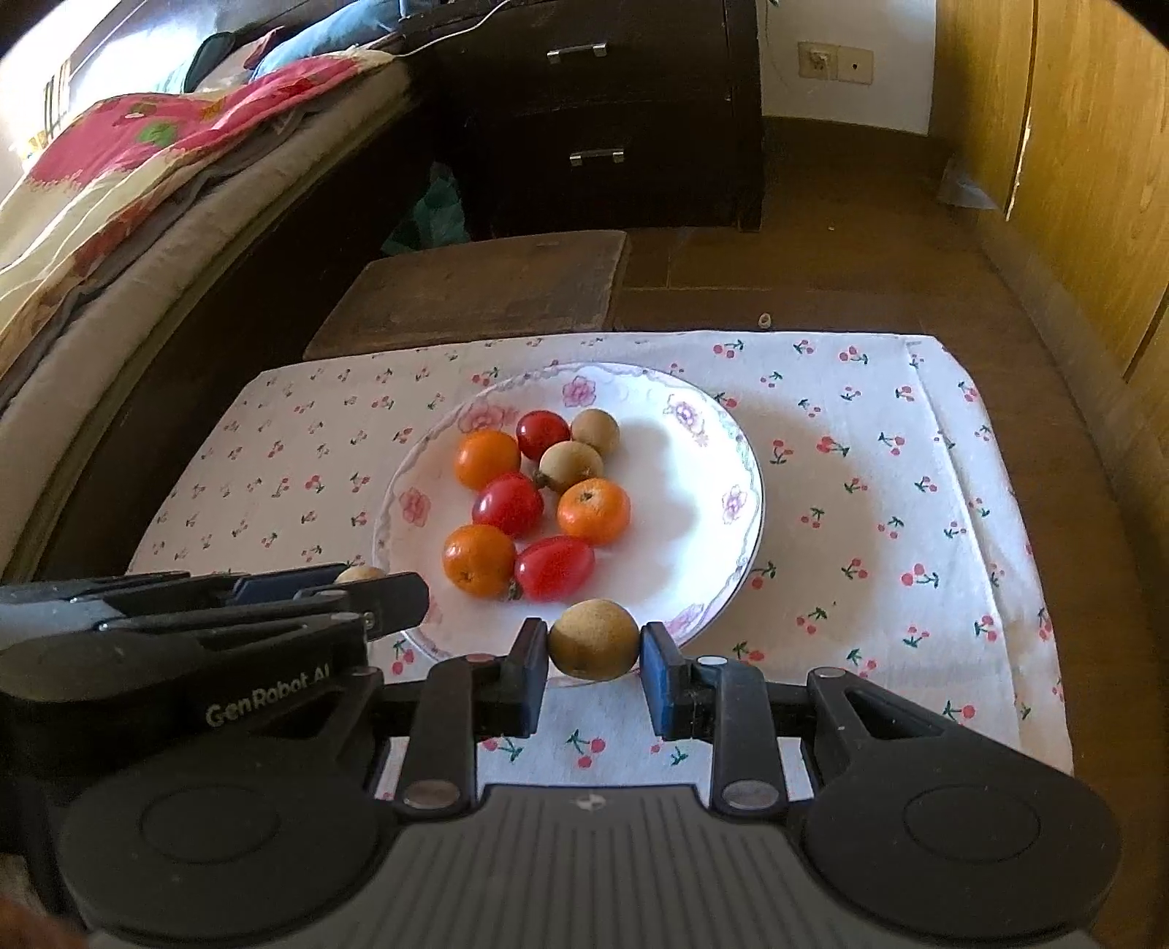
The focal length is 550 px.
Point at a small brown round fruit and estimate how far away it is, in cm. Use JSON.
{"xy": [594, 640], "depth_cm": 13.9}
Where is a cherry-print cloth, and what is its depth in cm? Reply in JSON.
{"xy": [895, 568], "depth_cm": 23.0}
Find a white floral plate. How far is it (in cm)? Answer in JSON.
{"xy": [687, 469], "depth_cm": 27.4}
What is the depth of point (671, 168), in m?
0.79
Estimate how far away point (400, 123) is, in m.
0.67
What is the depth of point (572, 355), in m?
0.35
